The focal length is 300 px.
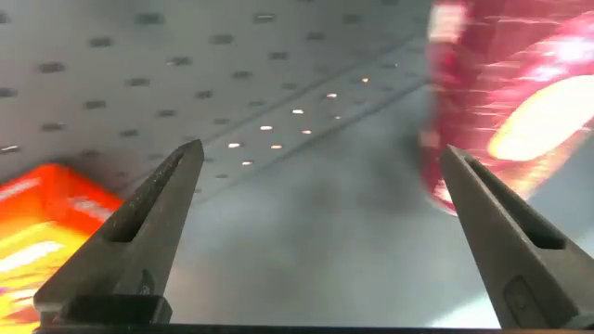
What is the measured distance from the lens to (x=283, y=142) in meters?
0.24

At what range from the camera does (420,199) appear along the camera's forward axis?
0.721 feet

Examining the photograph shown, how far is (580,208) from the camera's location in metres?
0.20

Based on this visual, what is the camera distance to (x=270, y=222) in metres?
0.23

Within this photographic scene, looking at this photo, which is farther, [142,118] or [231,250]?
[231,250]

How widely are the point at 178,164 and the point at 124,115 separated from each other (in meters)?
0.09

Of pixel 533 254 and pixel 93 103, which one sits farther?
pixel 93 103

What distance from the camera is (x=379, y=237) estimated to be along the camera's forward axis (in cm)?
21.3

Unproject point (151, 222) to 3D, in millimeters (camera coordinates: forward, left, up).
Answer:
(84, 41, -14)

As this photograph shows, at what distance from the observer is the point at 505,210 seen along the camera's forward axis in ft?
0.29

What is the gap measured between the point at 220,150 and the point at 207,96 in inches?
1.89

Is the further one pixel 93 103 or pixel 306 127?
pixel 306 127

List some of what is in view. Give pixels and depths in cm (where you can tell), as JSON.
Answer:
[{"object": "maroon can", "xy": [510, 102]}, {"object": "orange box", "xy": [46, 213], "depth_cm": 14.7}]

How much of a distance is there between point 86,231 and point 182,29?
12.0 cm

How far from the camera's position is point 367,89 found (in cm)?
23.8

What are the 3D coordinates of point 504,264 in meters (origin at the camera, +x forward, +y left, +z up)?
(0.085, -0.058, -0.027)

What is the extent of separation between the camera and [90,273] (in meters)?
0.07

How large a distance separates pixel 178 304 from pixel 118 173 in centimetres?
10.1
